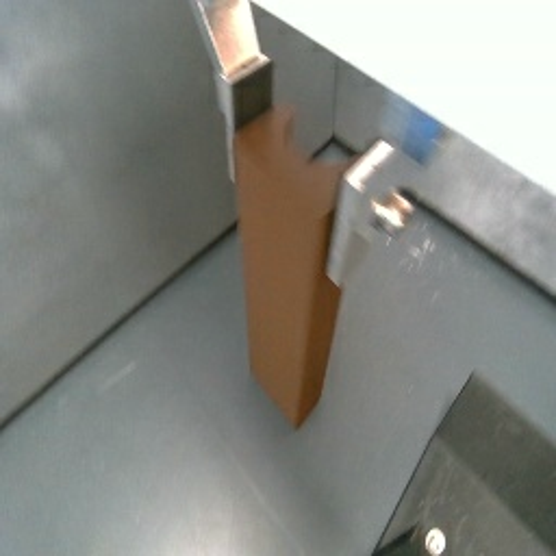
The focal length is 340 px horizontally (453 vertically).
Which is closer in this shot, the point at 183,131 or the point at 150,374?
the point at 150,374

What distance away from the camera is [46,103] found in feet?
0.764

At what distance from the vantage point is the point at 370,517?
0.208 metres

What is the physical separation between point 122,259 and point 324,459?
184mm

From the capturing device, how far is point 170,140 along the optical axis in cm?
27.8

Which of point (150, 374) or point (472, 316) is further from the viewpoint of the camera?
point (472, 316)

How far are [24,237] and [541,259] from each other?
0.396 meters

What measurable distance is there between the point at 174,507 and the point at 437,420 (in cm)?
18.1

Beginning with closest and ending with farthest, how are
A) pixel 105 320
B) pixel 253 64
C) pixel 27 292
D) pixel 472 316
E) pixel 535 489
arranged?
pixel 253 64 → pixel 535 489 → pixel 27 292 → pixel 105 320 → pixel 472 316

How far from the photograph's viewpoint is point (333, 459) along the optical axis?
0.735 feet

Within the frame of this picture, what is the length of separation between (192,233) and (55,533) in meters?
0.180

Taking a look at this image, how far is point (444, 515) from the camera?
203mm

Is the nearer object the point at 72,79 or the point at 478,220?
the point at 72,79

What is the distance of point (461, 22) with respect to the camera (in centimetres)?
6.6

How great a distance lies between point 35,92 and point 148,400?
0.580ft

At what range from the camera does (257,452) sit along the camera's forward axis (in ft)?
0.739

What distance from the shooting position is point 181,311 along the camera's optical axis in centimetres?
27.6

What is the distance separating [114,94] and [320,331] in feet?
0.684

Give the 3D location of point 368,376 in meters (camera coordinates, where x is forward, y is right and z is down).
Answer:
(0.252, 0.072, 0.054)

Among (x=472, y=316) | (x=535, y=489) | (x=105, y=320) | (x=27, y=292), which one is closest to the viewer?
(x=535, y=489)

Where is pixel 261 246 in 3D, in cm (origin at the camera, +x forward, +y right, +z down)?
(15.4, -0.4, -1.1)

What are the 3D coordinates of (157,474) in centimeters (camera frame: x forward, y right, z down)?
(21.7, -7.3, 9.4)

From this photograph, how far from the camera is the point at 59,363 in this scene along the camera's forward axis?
24.1 centimetres
